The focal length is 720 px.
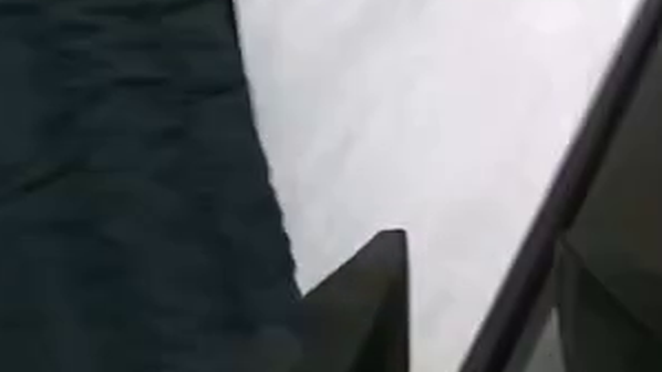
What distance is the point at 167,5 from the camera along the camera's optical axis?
182 millimetres

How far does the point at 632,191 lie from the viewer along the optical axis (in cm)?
23.4

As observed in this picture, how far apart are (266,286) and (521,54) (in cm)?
10.9

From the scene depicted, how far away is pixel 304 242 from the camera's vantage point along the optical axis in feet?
0.634

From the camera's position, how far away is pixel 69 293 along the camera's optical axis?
6.69 inches

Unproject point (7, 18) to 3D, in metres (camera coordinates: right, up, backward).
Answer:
(-0.074, 0.039, -0.171)

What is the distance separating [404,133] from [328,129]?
0.90 inches

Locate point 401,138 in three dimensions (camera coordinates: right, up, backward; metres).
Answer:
(0.021, 0.014, -0.206)

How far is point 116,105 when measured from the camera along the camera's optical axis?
0.579ft

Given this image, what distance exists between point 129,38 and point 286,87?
42mm

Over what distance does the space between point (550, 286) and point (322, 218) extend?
0.253 ft

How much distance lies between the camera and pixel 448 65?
21.4 cm

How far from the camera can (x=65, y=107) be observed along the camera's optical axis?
0.173 m

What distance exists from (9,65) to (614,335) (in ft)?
0.479

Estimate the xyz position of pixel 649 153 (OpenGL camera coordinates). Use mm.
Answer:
(111, 11, -239)

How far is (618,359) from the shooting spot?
0.078 meters

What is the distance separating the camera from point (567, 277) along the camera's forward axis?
3.73 inches

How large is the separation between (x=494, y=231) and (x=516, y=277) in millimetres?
16
